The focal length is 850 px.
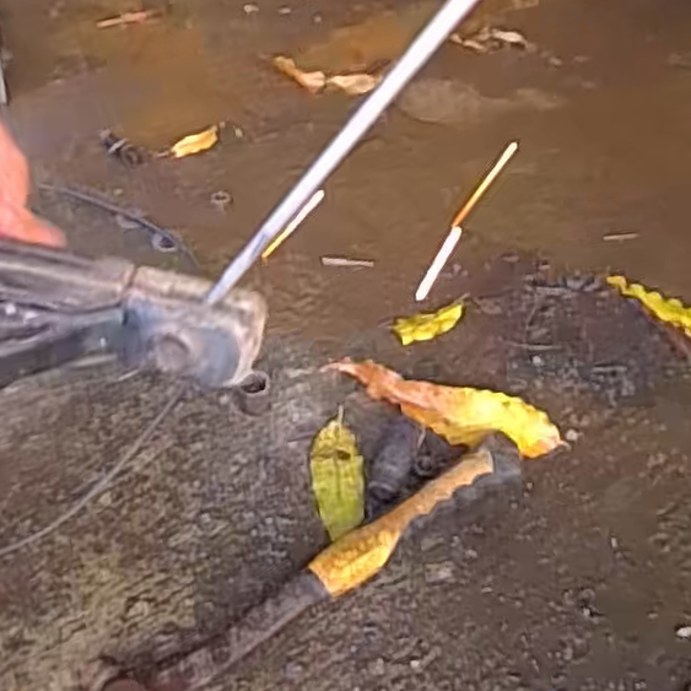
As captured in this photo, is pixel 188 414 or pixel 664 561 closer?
pixel 664 561

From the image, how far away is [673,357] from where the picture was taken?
2.299ft

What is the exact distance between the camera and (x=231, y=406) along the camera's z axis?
63.5 centimetres

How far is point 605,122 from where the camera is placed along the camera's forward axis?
96.5 cm

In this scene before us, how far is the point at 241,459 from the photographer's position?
60.6cm

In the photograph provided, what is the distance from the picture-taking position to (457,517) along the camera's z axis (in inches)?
22.89

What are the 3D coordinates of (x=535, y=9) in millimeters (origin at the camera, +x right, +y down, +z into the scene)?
(241, -425, 1163)

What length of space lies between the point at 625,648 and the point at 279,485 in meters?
0.247

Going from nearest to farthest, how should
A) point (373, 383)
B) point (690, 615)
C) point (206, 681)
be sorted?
point (206, 681) < point (690, 615) < point (373, 383)

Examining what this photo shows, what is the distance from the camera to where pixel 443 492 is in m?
0.562

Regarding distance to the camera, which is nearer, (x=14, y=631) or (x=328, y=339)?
(x=14, y=631)

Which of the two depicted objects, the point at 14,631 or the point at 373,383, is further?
the point at 373,383

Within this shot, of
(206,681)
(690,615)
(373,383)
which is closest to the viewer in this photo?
(206,681)

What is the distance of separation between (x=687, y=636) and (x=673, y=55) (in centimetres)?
77.7

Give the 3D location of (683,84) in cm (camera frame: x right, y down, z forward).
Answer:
(37.9, -28.9, 102.5)

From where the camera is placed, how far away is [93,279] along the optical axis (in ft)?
0.800

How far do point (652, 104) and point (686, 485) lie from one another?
0.531m

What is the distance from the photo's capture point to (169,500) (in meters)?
0.580

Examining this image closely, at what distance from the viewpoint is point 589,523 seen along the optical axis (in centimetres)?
58.7

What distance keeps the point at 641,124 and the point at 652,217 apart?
0.575 feet

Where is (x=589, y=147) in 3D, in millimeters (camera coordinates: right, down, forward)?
(251, -199, 928)

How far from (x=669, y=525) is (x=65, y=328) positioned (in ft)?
1.592

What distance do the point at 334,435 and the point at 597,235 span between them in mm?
351
